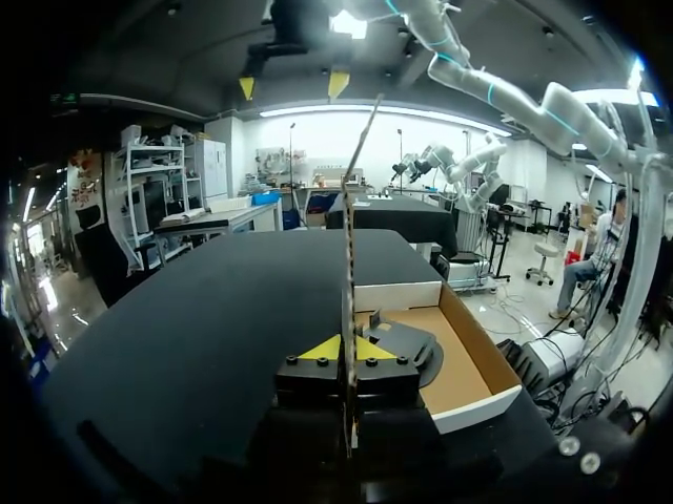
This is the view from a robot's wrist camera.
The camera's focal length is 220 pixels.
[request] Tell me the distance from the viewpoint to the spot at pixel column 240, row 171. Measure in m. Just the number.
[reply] 4.125
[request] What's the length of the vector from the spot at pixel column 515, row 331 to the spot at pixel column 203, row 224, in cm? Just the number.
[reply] 225.0
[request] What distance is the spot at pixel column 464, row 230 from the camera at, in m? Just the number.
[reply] 1.816
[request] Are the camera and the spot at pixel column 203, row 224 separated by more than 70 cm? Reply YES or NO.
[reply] YES
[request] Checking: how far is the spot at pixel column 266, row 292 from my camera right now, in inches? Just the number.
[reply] 14.5
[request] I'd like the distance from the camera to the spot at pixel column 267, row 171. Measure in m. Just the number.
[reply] 4.403
